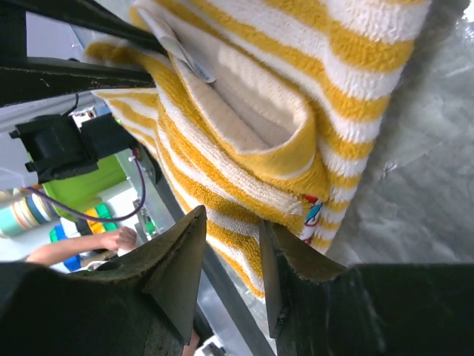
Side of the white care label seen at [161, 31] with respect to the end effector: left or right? Left
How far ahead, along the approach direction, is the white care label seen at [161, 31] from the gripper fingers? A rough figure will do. 60 mm
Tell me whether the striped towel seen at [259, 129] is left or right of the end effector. Right
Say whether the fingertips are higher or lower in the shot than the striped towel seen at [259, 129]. Lower
